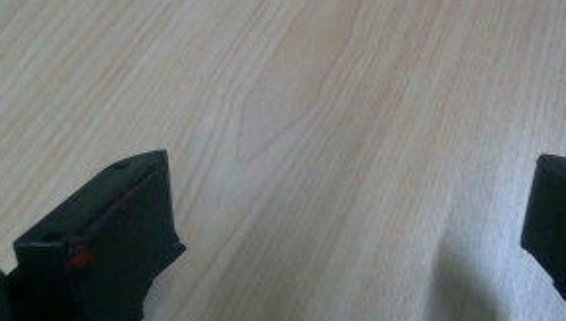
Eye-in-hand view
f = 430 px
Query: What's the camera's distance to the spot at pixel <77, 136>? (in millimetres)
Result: 142mm
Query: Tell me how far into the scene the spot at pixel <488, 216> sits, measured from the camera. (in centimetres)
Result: 11.6cm
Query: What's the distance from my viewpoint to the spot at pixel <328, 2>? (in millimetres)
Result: 162mm
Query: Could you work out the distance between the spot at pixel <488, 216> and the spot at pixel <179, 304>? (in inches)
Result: 3.5in
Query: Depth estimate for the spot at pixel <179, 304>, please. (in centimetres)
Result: 11.3cm
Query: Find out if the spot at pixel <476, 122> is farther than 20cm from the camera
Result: no
